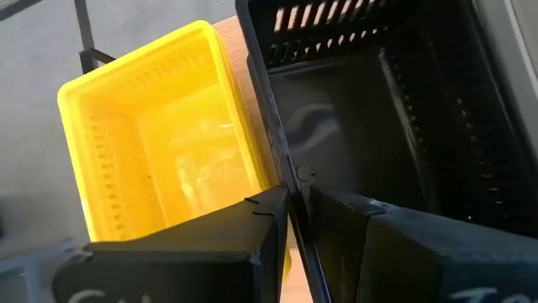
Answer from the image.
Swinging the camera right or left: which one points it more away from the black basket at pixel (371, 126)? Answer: left
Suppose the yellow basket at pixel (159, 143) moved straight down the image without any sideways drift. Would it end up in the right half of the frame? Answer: no
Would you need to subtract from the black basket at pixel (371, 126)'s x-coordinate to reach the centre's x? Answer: yes
